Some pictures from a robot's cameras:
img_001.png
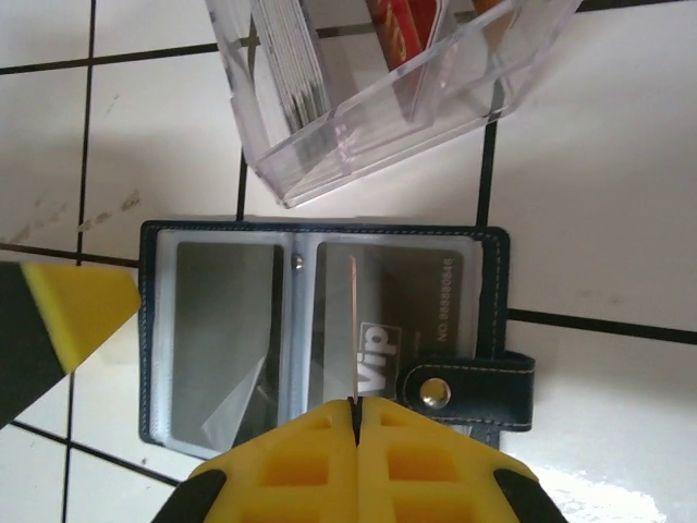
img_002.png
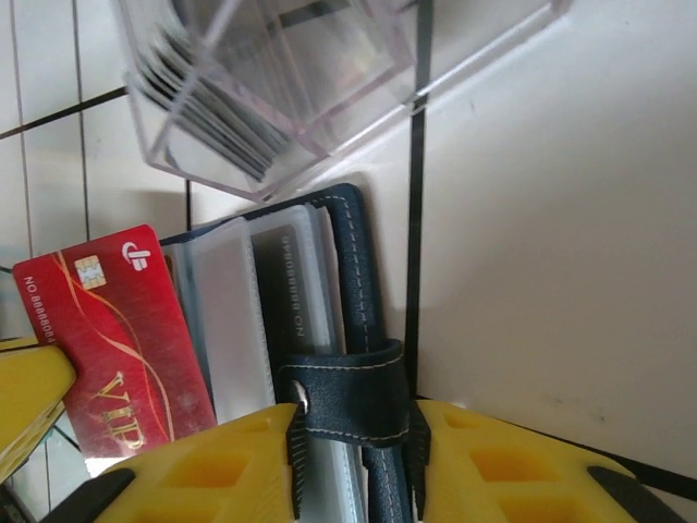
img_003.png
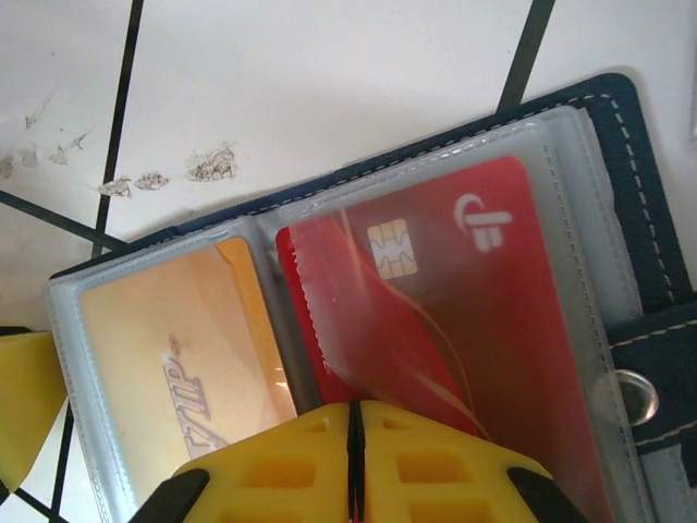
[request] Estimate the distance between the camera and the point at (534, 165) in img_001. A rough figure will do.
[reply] around 141 mm
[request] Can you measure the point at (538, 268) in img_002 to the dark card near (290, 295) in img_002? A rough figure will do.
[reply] around 61 mm
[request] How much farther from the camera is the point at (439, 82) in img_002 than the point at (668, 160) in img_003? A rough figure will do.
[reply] 22 mm
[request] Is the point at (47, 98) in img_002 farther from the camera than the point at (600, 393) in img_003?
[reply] yes
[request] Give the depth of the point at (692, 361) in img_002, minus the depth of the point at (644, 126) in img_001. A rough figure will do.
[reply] -56 mm
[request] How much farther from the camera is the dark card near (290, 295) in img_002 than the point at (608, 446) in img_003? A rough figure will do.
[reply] 36 mm
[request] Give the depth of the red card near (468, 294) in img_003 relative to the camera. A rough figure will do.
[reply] around 79 mm
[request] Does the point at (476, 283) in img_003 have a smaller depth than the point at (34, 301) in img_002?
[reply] yes
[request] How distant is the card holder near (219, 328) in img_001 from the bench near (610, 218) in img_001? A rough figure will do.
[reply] around 155 mm
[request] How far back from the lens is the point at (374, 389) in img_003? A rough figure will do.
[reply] around 87 mm
